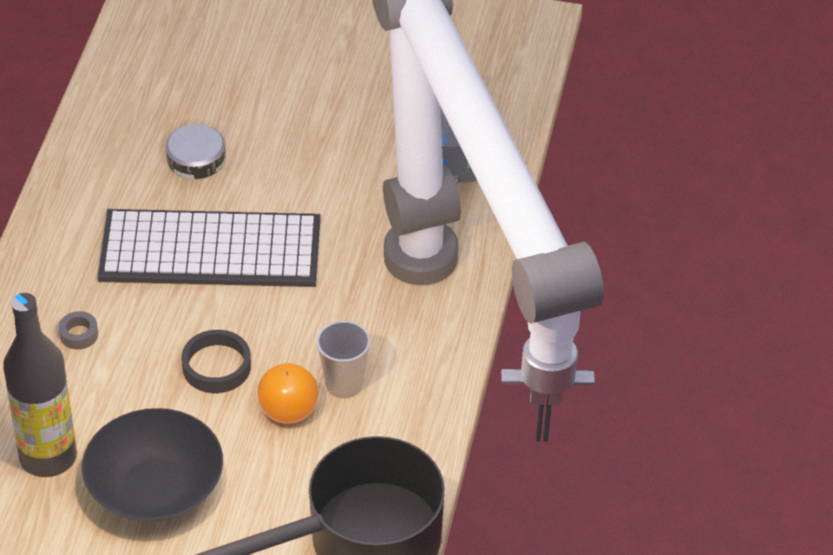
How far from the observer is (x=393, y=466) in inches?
131.08

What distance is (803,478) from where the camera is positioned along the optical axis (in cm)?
457.0

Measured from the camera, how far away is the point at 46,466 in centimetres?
334.9

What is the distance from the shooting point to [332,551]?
3.227 meters

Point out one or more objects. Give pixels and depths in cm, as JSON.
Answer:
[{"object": "cup", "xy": [344, 357], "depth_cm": 347.1}, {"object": "bowl", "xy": [152, 464], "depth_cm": 337.7}]

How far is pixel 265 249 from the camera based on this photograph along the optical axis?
361.4 centimetres

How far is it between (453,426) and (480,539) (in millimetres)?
1080

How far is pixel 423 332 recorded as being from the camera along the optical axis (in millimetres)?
3536

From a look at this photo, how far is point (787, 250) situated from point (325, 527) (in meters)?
1.948

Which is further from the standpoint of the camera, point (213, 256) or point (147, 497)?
point (213, 256)

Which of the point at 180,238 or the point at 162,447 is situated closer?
the point at 162,447

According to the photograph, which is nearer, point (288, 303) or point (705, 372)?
point (288, 303)

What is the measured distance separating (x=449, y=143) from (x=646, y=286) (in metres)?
1.273

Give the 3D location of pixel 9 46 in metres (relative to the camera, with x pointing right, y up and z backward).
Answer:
(-0.828, 0.470, -5.293)

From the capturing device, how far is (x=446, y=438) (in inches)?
134.43

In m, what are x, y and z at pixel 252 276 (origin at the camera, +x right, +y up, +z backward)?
(-0.225, 0.002, -3.584)

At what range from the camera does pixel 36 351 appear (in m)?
3.211

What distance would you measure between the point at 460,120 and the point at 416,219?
35.1 centimetres
